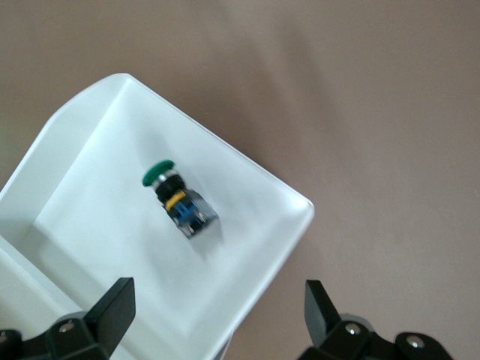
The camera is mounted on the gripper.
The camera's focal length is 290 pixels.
Question: Determine the axial distance between the fingertips and the button seen at (178, 202). (in centimetres) Format: JSON
Answer: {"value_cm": 11.9}

Question: Relative to where the hand is now, is the button seen at (178, 202) left or right? Format: JSON
Answer: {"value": "left"}

Question: Figure out if the end effector must move up or down in its own image frame to point at the button seen at (178, 202). Format: JSON
Answer: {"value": "up"}

